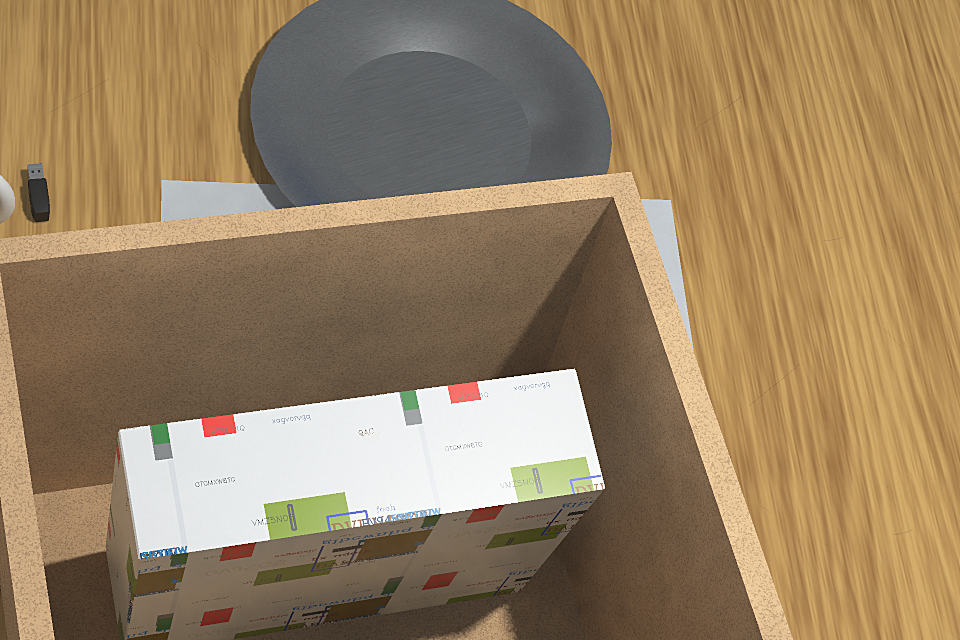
Comparing the plate seen at <423, 101> and the box seen at <345, 507>, the smaller distance from the camera belongs to the box.
The distance between the camera and the plug seen at <38, 193> comes out to 43.1 inches.
Of the spot at <602, 606> and the spot at <894, 35>, the camera is closer to the spot at <602, 606>.
Seen from the camera, the spot at <683, 7> lies at a depth of 49.9 inches.
The distance separating the box seen at <345, 507> and the plate seen at <423, 101> is roughly 15.9 inches.
Along the camera's viewing axis, the spot at <113, 176> is 44.2 inches out.
Looking at the spot at <207, 145> and the spot at <640, 339>, what sits nearer the lens is the spot at <640, 339>.
Along the camera's viewing axis, the spot at <458, 545> is 35.7 inches out.
